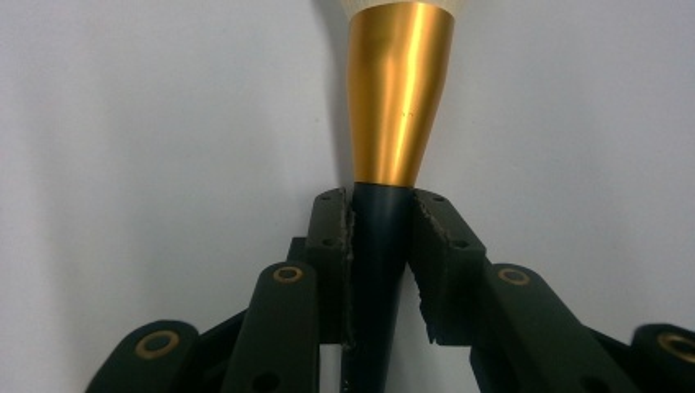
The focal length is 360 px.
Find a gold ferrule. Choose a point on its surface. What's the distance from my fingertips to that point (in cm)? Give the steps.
Where the fingertips would meet: at (377, 220), depth ≈ 11.4 cm
Gold ferrule: at (402, 31), depth ≈ 8.1 cm
Ahead = object depth − fingertip depth = 8.1 − 11.4 = -3.3 cm
Right of the fingertips ≈ 0.3 cm
Down from the fingertips ≈ -4.5 cm
Total distance = √(ahead² + right² + down²) = √((-3.3)² + 0.3² + (-4.5)²) = 5.6 cm
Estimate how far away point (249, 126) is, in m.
0.115
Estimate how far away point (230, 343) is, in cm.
6.4
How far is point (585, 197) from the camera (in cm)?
11.4
